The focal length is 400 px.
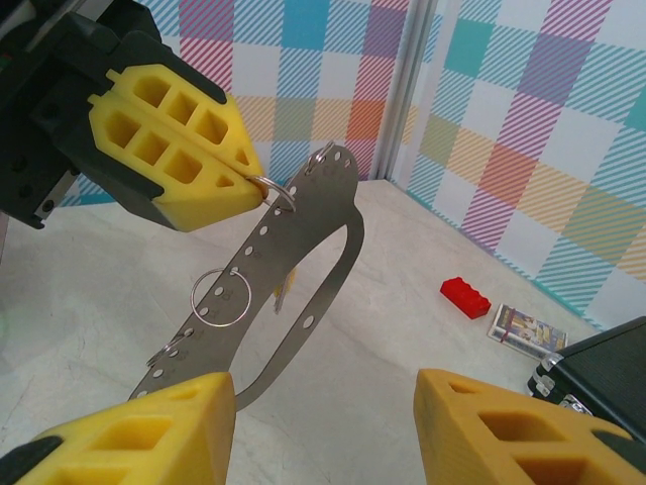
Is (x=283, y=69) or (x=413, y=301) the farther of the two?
(x=283, y=69)

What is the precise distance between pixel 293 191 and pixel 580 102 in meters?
0.594

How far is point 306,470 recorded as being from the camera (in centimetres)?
33.5

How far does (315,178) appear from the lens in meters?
0.172

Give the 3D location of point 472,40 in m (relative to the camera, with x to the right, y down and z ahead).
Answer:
(0.279, -0.366, 0.711)

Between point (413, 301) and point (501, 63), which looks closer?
point (413, 301)

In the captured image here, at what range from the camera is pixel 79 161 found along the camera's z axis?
0.429 ft

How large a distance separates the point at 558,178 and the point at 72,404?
0.694 meters

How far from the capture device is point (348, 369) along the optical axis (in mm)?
432

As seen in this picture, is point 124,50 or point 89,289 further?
point 89,289

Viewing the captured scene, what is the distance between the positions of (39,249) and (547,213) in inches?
29.57

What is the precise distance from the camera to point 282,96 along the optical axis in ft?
2.476

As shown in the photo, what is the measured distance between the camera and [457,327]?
1.694 feet

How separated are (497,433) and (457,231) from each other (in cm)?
72.0

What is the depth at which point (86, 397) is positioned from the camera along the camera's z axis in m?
0.359

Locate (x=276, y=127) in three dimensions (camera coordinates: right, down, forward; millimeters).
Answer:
(-84, -230, 785)

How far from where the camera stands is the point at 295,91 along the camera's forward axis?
762 millimetres

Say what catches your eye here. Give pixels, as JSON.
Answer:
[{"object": "keyring", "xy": [289, 196]}]
